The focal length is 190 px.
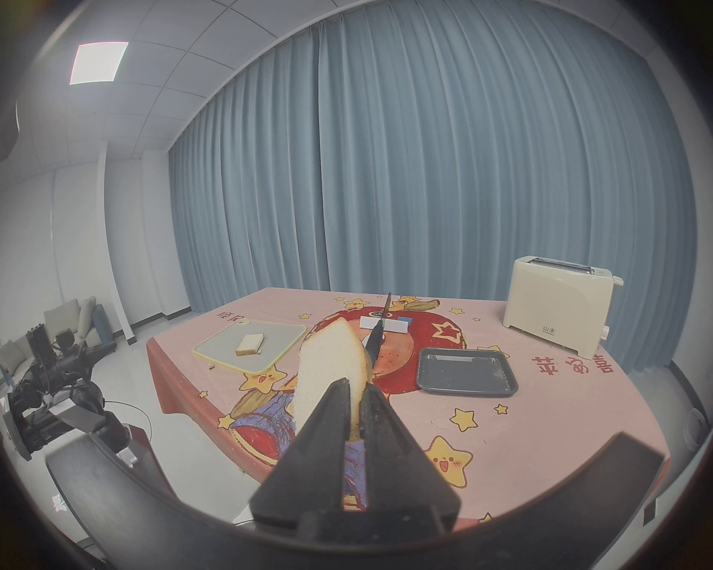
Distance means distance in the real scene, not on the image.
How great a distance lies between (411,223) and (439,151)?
1.398 ft

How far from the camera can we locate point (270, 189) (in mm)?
1356

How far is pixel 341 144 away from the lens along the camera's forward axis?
3.467 feet

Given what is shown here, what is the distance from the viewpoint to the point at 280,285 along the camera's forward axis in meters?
1.638

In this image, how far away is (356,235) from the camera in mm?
1179

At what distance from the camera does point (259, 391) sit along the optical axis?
10.83 inches

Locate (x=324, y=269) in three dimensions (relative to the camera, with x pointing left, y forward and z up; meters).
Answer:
(0.225, 1.342, 0.110)

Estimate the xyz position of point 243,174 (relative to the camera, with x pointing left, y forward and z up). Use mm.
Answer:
(1005, 1428, 982)

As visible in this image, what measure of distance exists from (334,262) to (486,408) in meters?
1.159

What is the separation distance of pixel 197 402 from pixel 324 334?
0.312m

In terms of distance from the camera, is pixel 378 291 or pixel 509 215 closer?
pixel 509 215

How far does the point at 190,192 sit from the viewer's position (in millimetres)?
1894

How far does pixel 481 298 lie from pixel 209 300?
3106mm

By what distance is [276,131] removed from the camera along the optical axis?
1.200 meters

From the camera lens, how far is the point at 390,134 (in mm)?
923

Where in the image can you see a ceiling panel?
[98,62]

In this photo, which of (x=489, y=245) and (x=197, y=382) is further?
(x=489, y=245)

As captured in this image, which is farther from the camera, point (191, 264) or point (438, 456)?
point (191, 264)
